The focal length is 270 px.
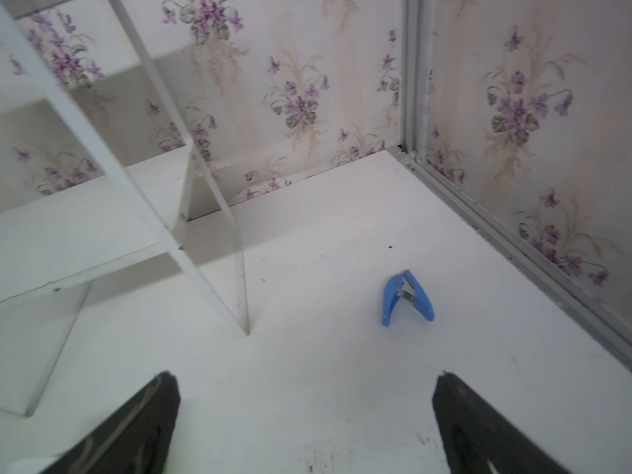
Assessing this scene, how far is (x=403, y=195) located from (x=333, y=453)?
0.35 meters

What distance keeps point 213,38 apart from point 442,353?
524mm

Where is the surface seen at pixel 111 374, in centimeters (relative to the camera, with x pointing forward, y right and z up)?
(32.8, -26.4, -16.5)

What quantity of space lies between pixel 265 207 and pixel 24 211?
34.1 centimetres

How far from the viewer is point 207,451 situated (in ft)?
0.83

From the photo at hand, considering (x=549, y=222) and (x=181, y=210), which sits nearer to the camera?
(x=181, y=210)

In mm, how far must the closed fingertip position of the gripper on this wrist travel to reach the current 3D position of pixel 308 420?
197

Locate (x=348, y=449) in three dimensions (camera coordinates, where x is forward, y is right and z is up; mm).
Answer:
(236, 27, -174)

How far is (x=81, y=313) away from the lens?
413 mm

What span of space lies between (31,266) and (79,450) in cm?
26.7

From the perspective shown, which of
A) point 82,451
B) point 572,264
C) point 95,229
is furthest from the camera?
point 572,264

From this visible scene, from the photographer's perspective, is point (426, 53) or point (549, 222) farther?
point (426, 53)

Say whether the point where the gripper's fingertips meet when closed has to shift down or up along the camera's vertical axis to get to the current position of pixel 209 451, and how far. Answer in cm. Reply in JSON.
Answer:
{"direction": "down", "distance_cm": 14.3}

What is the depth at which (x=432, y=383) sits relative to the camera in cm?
25.9

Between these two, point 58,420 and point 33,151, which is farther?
point 33,151

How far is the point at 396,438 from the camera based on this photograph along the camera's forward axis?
0.774 feet

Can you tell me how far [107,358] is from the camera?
34.6 cm

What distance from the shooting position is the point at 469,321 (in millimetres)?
293

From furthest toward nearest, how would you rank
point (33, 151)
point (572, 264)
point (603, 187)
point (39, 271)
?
point (33, 151)
point (572, 264)
point (603, 187)
point (39, 271)

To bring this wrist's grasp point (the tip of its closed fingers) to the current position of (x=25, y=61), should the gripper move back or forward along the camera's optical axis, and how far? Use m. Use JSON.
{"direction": "forward", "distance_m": 0.036}

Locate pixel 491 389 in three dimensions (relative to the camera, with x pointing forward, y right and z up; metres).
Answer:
(0.249, 0.157, -0.127)

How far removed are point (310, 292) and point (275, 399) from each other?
0.13m

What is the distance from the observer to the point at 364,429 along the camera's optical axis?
0.24 metres

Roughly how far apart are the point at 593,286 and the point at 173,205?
47.8cm

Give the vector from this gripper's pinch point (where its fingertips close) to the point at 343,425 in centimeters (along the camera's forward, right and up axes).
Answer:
(15.4, 3.0, -11.2)

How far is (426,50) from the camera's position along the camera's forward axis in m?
0.48

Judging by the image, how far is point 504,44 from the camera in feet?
1.14
